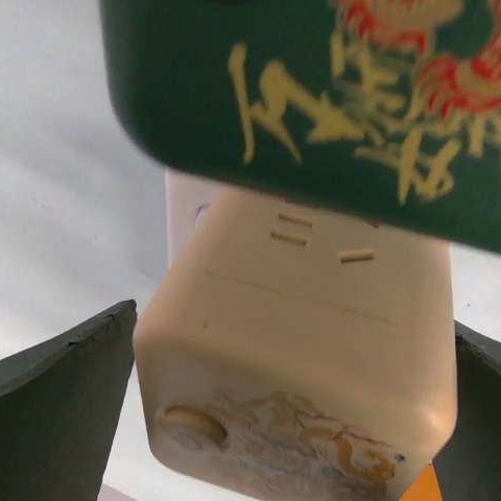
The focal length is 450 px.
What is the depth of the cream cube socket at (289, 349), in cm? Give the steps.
Actual size ≈ 5.5 cm
Edge pixels: (139, 320), (456, 383)
Size in pixels = sqrt((456 - 139)^2 + (383 - 320)^2) = 323 px
Distance from the camera = focal length * actual size / size in pixels = 450 * 5.5 / 323 = 7.7 cm
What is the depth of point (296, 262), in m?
0.08
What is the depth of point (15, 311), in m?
0.26
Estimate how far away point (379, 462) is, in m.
0.08
